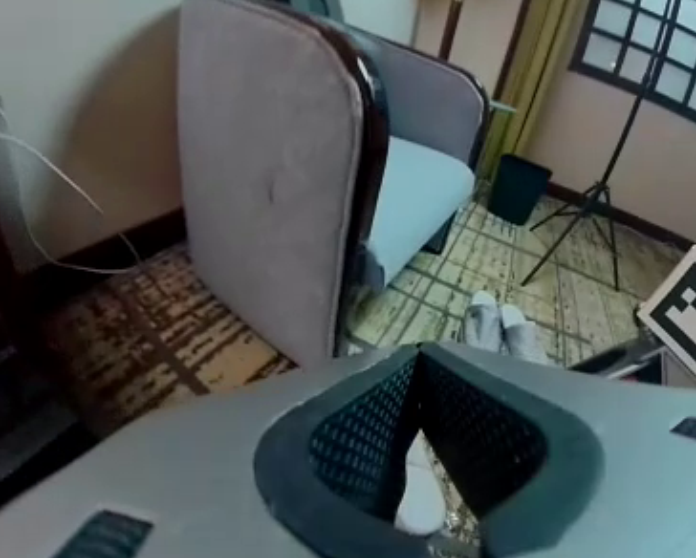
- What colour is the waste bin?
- Black
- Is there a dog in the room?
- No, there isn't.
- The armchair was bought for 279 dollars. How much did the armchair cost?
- The armchair cost 279 dollars.
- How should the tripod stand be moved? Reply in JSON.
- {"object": "tripod stand", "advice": "Grip the central pole, keep it upright and lift it slowly so the legs don't catch."}
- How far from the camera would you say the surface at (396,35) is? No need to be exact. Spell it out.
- one thousand one hundred eighty-one millimetres
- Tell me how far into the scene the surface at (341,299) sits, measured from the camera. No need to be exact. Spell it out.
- four hundred thirty-nine millimetres
